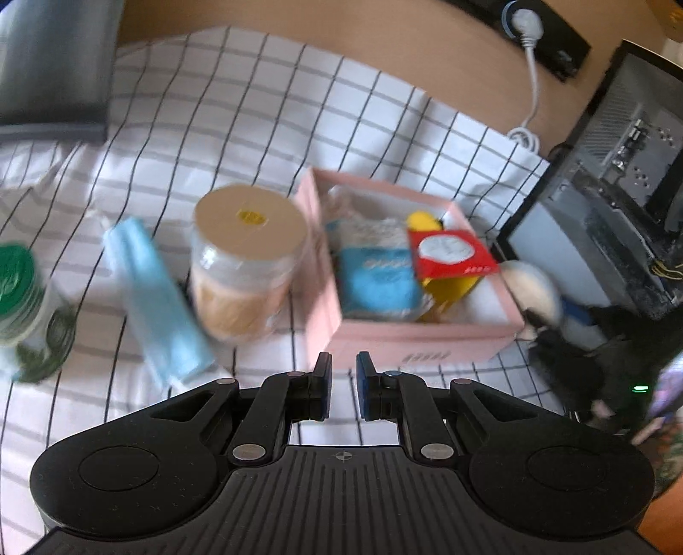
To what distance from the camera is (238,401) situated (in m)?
0.08

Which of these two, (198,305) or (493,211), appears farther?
(493,211)

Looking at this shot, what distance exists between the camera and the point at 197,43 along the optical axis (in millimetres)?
257

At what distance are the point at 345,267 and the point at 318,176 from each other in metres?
0.13

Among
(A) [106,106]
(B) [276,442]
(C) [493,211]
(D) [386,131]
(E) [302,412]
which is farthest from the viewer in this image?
(C) [493,211]

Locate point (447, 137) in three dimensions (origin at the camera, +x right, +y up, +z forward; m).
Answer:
(0.142, 0.194, 0.385)

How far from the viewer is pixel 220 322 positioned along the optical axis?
0.674 feet

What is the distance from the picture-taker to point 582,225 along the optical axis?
32.8 cm

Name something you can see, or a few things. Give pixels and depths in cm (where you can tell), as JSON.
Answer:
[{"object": "beige lid", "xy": [250, 229], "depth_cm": 17.8}, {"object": "green-lidded jar", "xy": [21, 299]}, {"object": "red packet", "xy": [450, 252], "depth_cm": 25.1}, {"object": "open computer case", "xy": [619, 192]}, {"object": "blue packet", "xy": [376, 282], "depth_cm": 23.4}, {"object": "pink box", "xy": [427, 331], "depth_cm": 22.9}]

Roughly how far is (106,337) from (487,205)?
0.49m

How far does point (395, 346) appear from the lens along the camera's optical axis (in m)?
0.24

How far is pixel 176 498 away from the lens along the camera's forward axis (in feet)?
0.14

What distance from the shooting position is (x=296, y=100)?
0.32 m

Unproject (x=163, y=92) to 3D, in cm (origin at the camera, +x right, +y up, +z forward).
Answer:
(-20.0, 21.2, 27.0)

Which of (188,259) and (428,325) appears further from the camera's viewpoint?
(188,259)

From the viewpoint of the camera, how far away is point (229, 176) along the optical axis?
31.9cm

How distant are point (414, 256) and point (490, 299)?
0.12 m

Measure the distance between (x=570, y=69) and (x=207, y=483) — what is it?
535 mm
